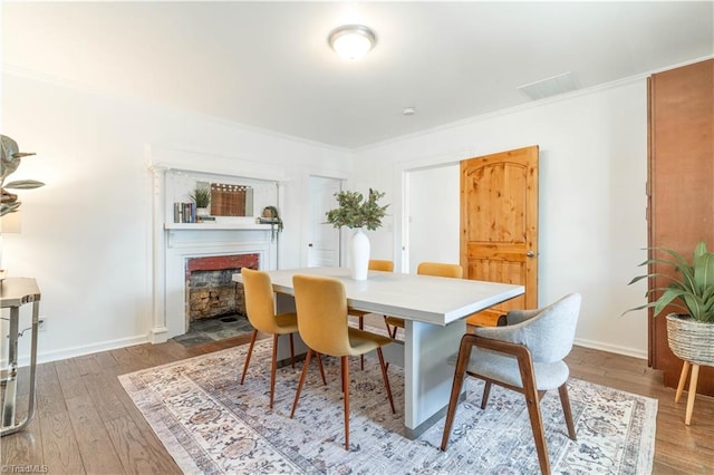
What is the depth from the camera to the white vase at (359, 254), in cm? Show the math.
Edge pixels: (359, 228), (359, 280)
Real span across the view ≈ 38.9 cm
Span in pixels = 280 - 228 = 52 px
Focal length ≈ 340 px
Distance = focal length * real span / span in pixels = 340 * 38.9 / 52 = 254.3 cm
